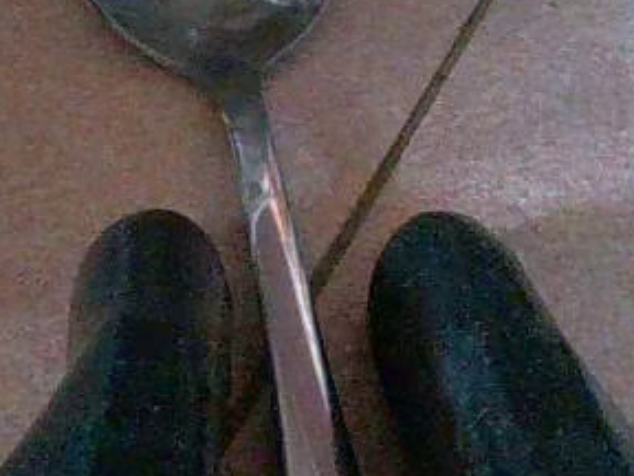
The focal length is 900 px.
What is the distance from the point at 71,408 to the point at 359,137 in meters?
0.066

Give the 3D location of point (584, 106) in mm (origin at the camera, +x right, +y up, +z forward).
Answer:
(38, 18, 128)

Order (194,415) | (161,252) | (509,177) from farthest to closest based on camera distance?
(509,177)
(161,252)
(194,415)

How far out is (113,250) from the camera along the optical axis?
0.094m

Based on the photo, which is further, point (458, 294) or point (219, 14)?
point (219, 14)

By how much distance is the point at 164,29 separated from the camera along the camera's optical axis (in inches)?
5.02

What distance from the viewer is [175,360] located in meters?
0.074

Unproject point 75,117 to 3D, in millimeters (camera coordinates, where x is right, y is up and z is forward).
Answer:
(-34, 17, 121)

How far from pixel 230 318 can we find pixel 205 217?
22 mm

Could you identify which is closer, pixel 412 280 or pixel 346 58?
pixel 412 280

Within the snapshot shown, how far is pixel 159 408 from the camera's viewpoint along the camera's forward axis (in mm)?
68

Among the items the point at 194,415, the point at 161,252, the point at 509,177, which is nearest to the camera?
the point at 194,415

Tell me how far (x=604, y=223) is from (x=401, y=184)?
0.027m

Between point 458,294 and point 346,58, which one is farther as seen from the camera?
point 346,58

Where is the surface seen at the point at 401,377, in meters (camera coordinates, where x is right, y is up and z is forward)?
(0.008, -0.014, 0.091)

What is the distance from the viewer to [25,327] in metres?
0.105

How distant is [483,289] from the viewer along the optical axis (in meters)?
0.085

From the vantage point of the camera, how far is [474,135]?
0.408 feet

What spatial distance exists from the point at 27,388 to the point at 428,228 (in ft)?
0.163

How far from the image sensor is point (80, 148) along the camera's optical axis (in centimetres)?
11.8

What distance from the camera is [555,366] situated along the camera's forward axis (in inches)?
2.90

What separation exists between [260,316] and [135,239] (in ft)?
0.066
